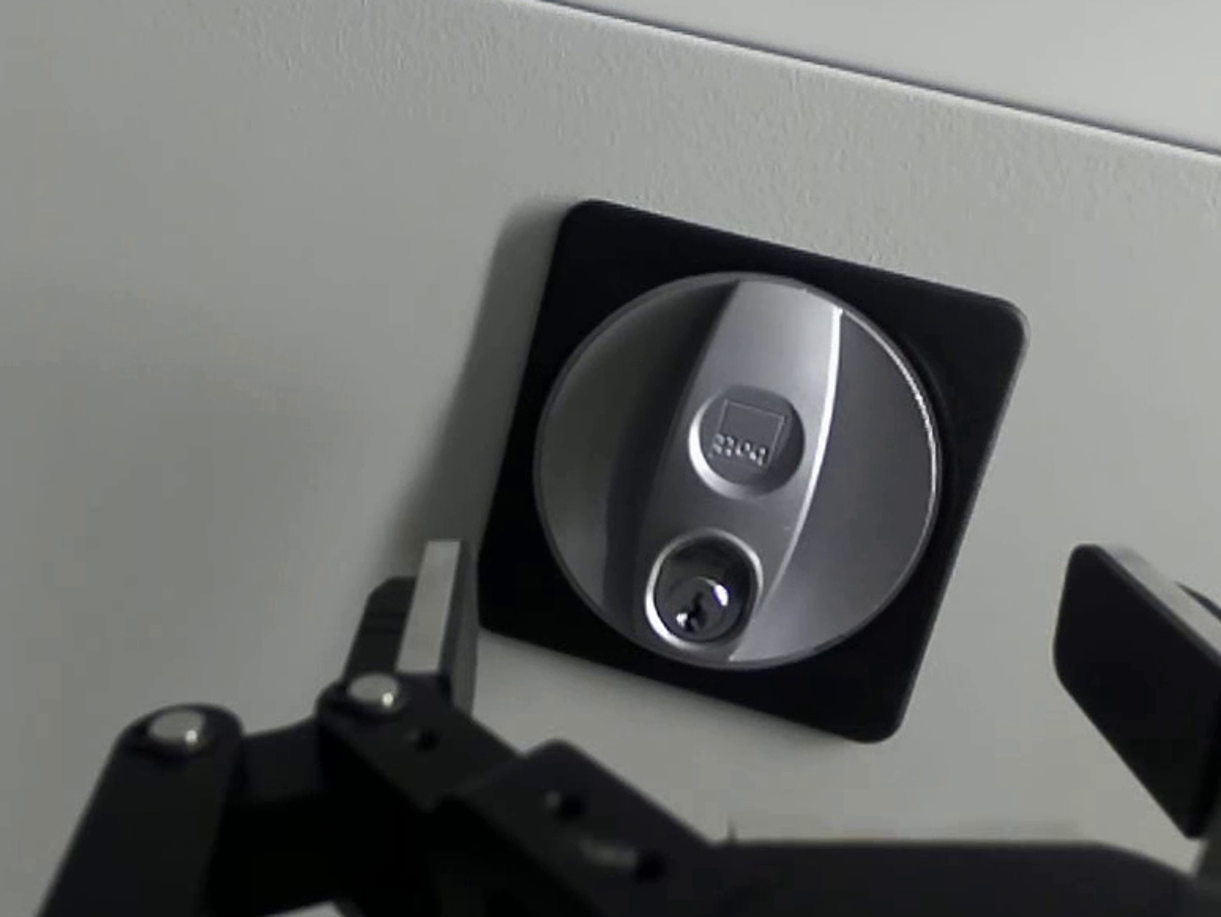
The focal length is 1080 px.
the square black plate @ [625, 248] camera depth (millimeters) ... 202
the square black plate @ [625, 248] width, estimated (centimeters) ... 8.6
